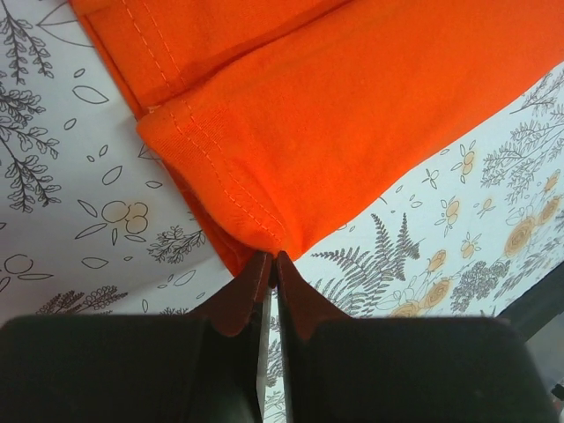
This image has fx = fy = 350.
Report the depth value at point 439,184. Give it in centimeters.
In this image, the depth of point 439,184 is roughly 21.9 centimeters.
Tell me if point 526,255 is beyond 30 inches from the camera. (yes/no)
no
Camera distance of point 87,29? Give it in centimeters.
Point 87,29 sits 10.1 centimeters from the camera.
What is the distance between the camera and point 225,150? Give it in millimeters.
Point 225,150 is at a depth of 132 millimeters.
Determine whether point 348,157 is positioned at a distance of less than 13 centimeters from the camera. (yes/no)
no
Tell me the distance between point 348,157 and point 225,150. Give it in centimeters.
The distance from point 348,157 to point 225,150 is 6.3 centimeters.
